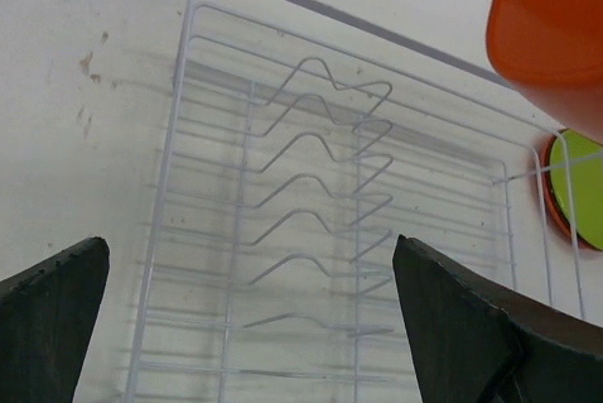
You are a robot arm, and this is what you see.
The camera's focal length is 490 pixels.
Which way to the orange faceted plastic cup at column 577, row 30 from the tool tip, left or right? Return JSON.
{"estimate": "right"}
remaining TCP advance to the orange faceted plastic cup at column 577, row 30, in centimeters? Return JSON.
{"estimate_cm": 6.0}
